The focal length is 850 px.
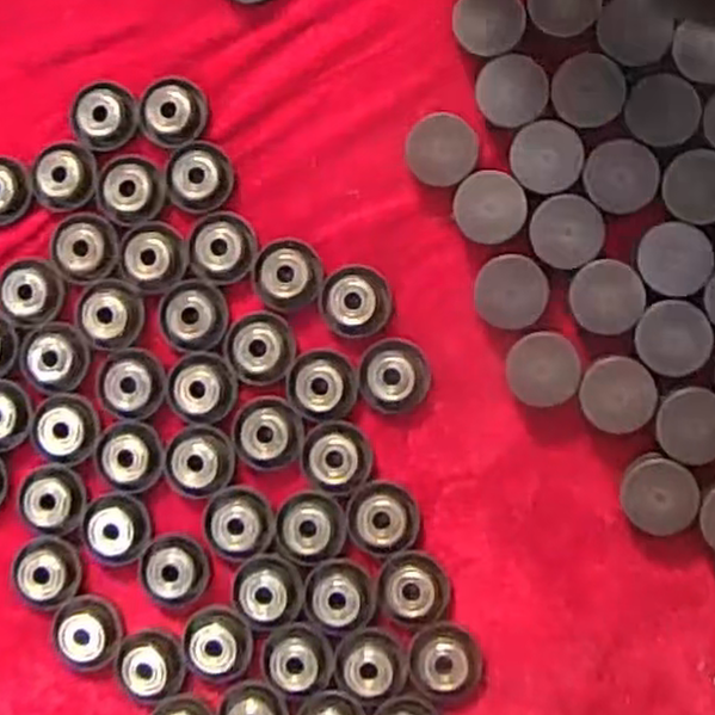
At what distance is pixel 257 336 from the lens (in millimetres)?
405

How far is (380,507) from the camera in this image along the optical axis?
0.41 meters

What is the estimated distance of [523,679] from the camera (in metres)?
0.41

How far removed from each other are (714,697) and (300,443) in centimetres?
21.8

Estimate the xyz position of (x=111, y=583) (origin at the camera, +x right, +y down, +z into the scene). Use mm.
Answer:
(-114, 103, 441)

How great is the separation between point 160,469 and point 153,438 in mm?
15

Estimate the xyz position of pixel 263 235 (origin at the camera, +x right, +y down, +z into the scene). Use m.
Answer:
(-0.044, -0.058, 0.406)

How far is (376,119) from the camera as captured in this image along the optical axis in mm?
393

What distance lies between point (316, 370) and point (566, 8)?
0.655 feet

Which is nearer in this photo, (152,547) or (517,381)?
(517,381)

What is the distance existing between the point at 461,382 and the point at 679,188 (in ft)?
0.43

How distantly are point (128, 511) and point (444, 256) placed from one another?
191mm

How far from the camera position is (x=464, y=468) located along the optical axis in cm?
40.1

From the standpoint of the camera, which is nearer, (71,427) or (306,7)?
(306,7)

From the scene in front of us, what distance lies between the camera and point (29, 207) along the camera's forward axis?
423 millimetres

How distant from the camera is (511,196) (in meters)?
0.37

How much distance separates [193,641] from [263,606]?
0.118 ft

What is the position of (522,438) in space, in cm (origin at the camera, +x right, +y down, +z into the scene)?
(7.6, 3.6, 39.5)

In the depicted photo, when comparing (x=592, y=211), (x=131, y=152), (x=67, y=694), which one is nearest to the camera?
(x=592, y=211)

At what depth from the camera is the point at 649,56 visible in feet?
1.16

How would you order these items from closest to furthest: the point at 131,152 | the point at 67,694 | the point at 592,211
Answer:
the point at 592,211
the point at 131,152
the point at 67,694

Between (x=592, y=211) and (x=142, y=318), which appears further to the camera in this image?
(x=142, y=318)

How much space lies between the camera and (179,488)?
0.43 metres
